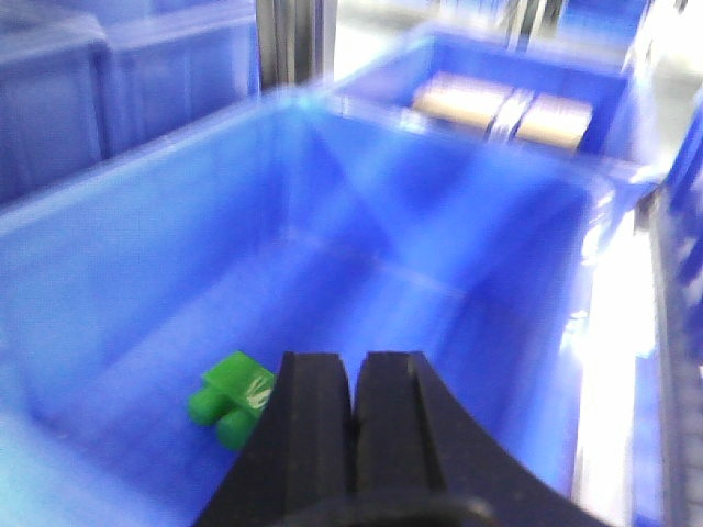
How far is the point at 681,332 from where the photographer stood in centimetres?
58.8

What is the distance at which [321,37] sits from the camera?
77.4 cm

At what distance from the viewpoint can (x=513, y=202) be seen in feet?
1.68

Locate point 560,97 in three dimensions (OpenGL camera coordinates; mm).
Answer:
(348, 243, -900)

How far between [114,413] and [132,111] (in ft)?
1.30

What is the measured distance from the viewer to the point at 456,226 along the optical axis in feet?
1.81

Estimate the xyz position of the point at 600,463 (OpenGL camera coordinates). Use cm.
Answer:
(19.8, -17.3, -43.2)

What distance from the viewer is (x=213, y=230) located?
496 mm

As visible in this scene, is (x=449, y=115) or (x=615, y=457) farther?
(x=449, y=115)

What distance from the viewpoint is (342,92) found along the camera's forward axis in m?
0.66

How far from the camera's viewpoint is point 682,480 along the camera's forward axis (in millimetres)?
433

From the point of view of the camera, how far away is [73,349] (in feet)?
1.27

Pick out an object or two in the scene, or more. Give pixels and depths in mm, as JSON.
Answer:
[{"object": "blue bin", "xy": [142, 243], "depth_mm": 410}]

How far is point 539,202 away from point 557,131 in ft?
1.27

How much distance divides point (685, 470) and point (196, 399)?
0.39 metres

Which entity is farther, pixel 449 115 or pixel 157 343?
pixel 449 115

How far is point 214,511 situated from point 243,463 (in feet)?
0.04

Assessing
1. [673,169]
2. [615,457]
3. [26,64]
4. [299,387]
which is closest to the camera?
[299,387]
